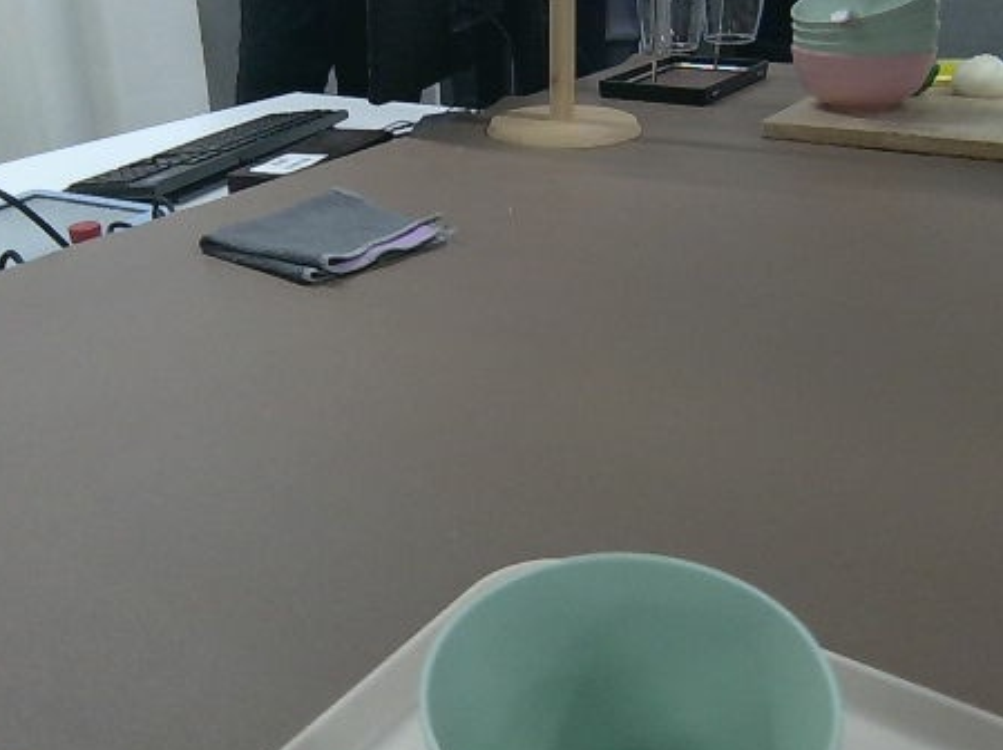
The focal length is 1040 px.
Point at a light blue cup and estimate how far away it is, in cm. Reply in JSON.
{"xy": [608, 681], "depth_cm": 25.4}
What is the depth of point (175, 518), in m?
0.392
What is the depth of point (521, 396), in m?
0.482
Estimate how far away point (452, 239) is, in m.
0.703
